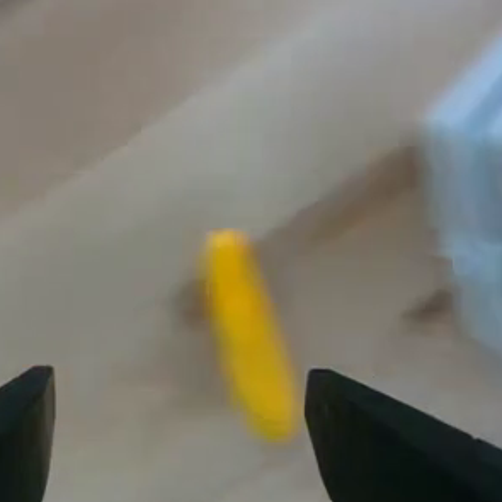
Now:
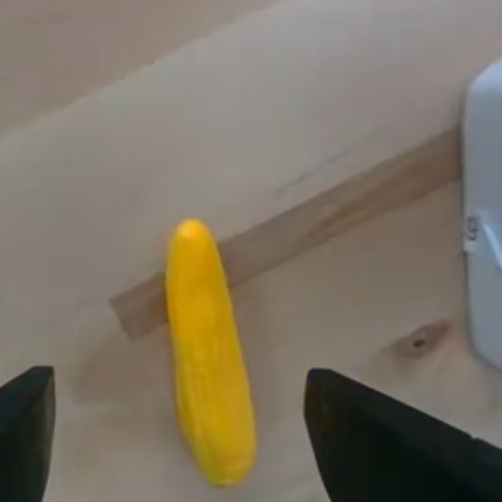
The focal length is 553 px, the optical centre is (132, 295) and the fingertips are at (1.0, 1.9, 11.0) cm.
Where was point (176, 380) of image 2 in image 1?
[225, 360]
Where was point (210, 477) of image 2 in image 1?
[261, 437]
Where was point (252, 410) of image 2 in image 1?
[291, 378]
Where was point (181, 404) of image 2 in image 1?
[229, 380]
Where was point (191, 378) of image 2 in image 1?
[235, 358]
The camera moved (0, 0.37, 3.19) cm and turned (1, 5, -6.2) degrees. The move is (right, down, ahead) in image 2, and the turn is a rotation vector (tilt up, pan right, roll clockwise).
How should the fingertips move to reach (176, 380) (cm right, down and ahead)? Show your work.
In image 1: (225, 360)
Lens distortion: small
Corrected for the turn = (225, 360) rotated by (-1, -5, 6.2) degrees = (168, 376)
Parallax in x = 168 − 176 = -8 px, too small to triangulate
Depth by eye ≈ 14.0 cm
Right of the camera = (x − centre x) × depth / focal length = (176 − 132) × 14.0 / 553 = 1.1 cm
Down from the camera = (y − centre y) × depth / focal length = (380 − 295) × 14.0 / 553 = 2.2 cm
From the fingertips = (right, down, depth) − fingertips = (1.1, 2.2, 14.0) − (1.0, 1.9, 11.0) = (0.1, 0.3, 3.0) cm
Between the fingers? no
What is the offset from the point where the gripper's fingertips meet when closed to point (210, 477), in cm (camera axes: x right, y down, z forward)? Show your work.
In image 1: (261, 437)
Lens distortion: small
Corrected for the turn = (261, 437) rotated by (-1, -5, 6.2) degrees = (195, 455)
Parallax in y = 455 − 477 = -22 px
Pixels from centre = 455 − 295 = 160 px
Depth = (focal length × move down − pixels from centre × move ahead) / parallax = (553 × 0.37 − 160 × 3.19) / (-22) = (204.61 − 510.4) / (-22) = -305.79 / (-22) = 13.9 cm
Right of the camera = (x − centre x) × depth / focal length = (210 − 132) × 13.9 / 553 = 2.0 cm
Down from the camera = (y − centre y) × depth / focal length = (477 − 295) × 13.9 / 553 = 4.6 cm
From the fingertips = (right, down, depth) − fingertips = (2.0, 4.6, 13.9) − (1.0, 1.9, 11.0) = (1.0, 2.7, 2.9) cm
Between the fingers? no
